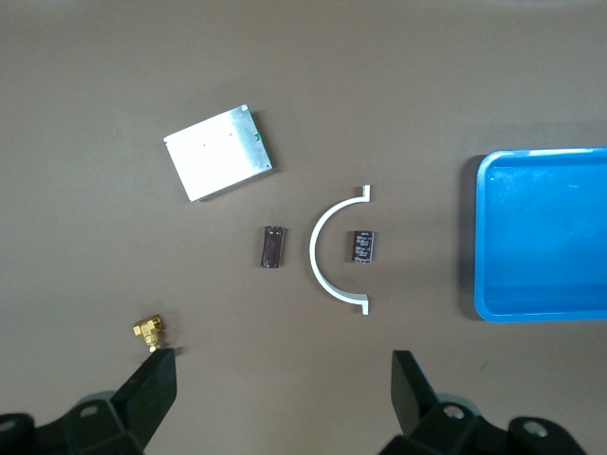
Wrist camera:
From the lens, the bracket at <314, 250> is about twenty-three inches away.
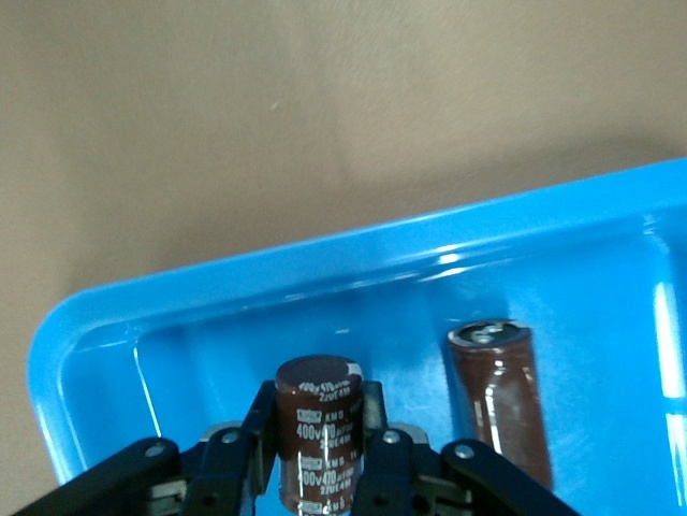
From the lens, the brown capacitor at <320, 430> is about five inches away.
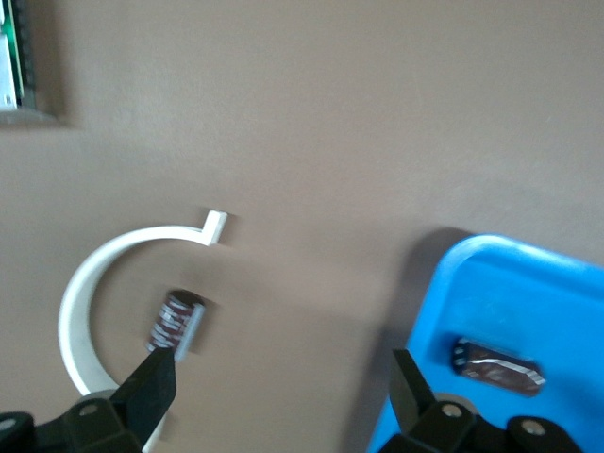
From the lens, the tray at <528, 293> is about twelve inches away.
